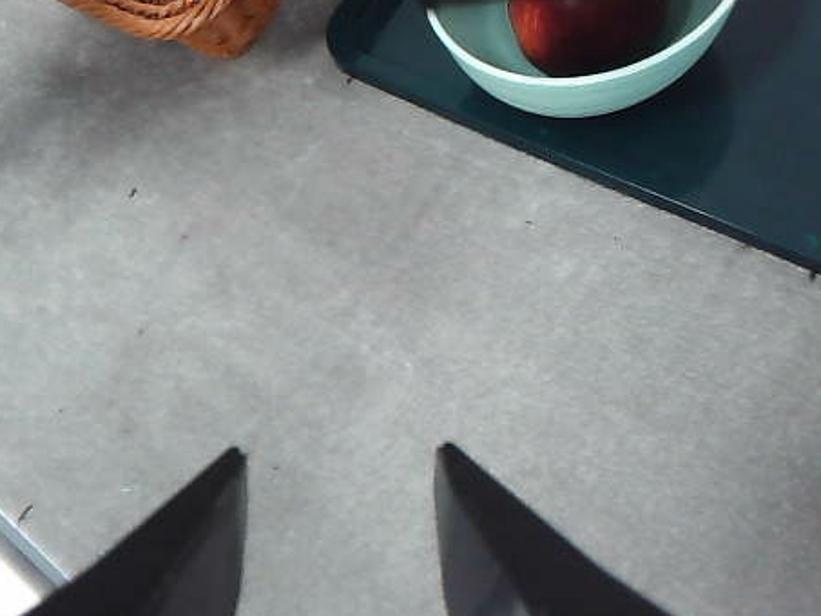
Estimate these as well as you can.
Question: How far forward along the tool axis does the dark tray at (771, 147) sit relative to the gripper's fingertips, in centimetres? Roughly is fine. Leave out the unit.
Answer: 20

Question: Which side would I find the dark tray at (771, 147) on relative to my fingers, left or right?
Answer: right

